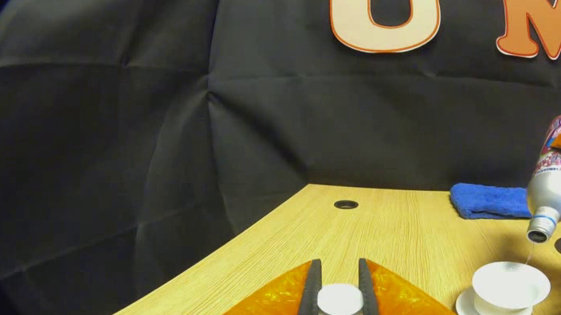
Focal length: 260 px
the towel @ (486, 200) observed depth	16 inches
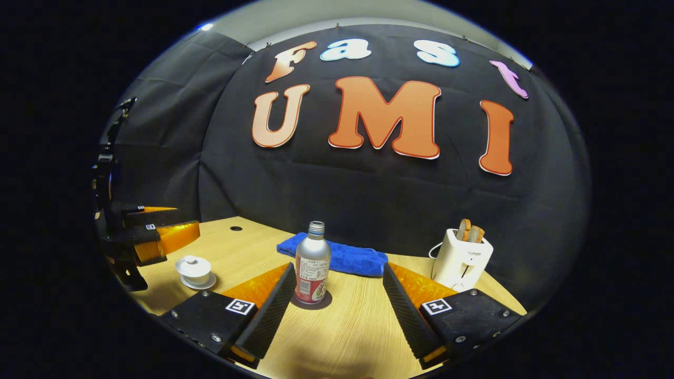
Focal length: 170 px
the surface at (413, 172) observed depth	17 inches
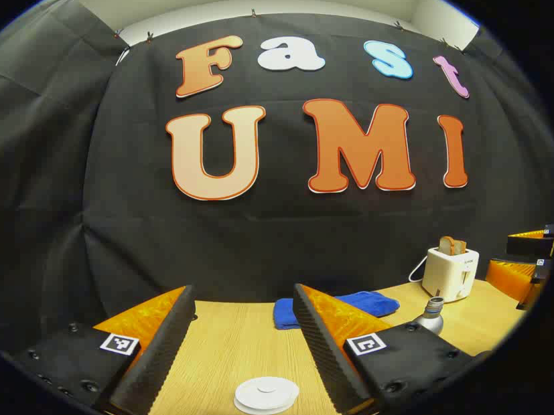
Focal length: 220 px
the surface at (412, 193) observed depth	23 inches
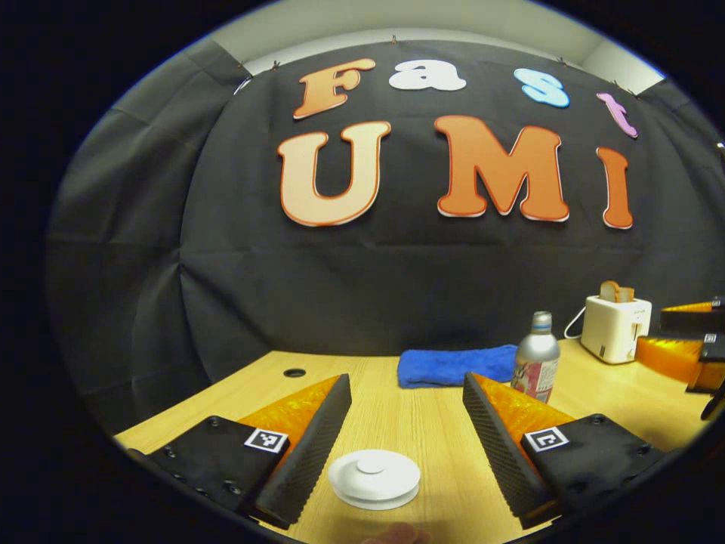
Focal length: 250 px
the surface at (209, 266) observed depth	25 inches
